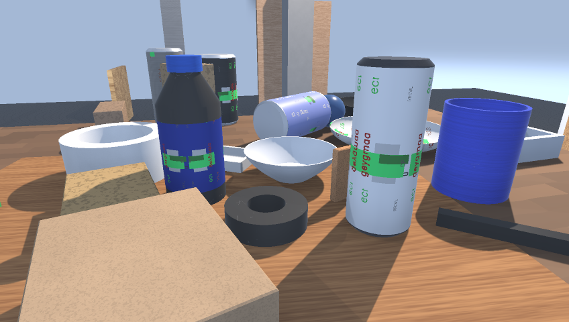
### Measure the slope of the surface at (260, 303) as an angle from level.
~90 degrees.

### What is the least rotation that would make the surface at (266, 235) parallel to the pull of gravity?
~0 degrees.

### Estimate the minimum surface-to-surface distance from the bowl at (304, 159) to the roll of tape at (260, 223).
~2.2cm.

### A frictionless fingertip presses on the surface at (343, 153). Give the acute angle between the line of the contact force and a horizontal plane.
~1 degree.

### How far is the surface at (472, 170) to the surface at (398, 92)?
~14.4cm.

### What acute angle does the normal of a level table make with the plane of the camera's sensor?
~20 degrees.

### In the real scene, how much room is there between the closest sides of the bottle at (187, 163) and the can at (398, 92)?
~11.9cm.

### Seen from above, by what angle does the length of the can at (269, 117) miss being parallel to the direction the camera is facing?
~39 degrees.

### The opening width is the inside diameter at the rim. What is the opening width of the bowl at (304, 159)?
~10.2cm.

